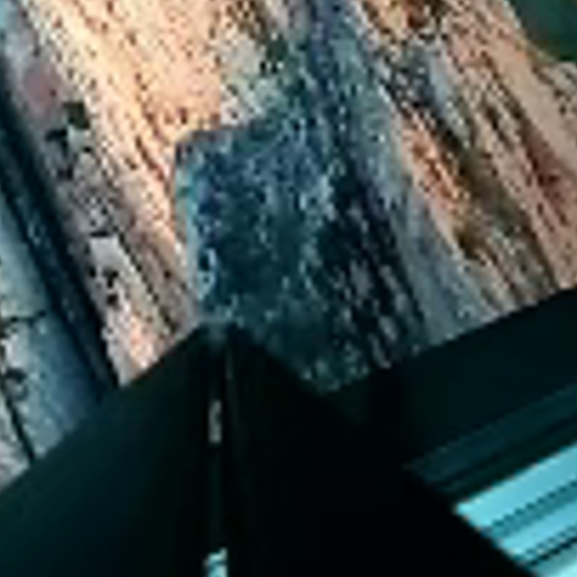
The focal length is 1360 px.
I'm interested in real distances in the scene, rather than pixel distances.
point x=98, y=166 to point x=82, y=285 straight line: 4.5 centimeters
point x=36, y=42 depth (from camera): 49.7 centimeters
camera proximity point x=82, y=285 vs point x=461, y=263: point x=82, y=285
